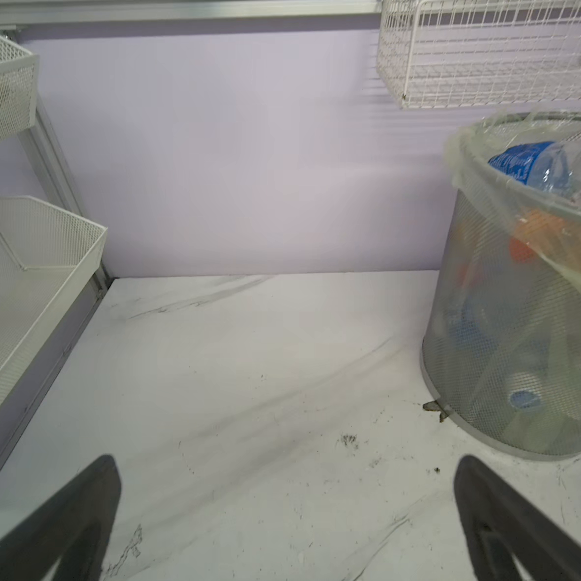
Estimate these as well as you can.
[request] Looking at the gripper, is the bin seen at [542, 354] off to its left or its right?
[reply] right
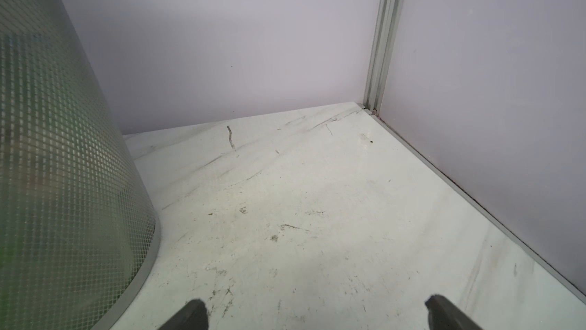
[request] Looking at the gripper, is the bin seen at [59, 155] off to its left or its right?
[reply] left
